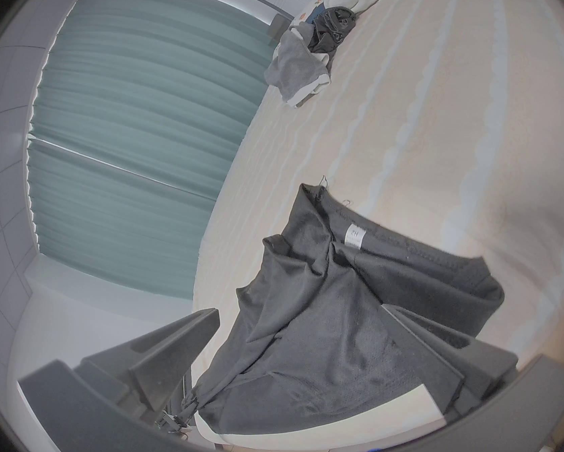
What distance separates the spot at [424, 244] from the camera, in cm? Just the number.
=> 9.5
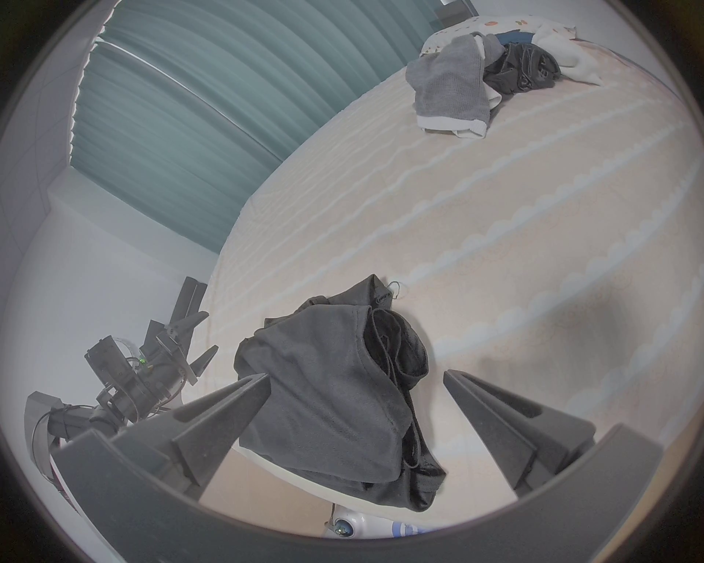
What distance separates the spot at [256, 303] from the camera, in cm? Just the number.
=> 40.1
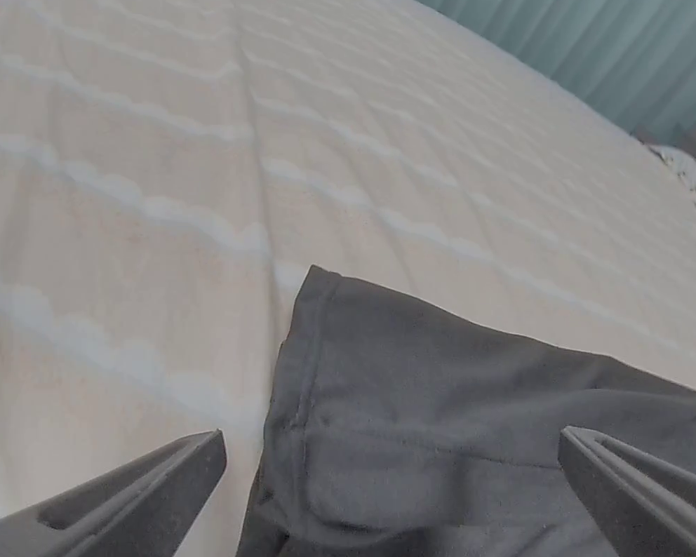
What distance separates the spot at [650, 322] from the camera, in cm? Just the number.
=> 30.4
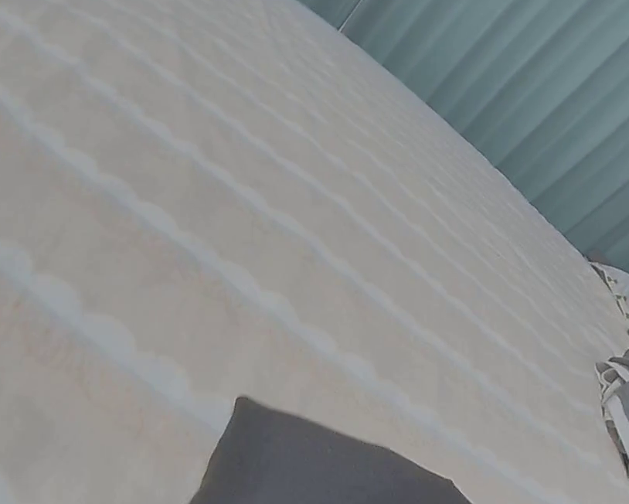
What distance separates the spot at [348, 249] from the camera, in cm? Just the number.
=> 31.2
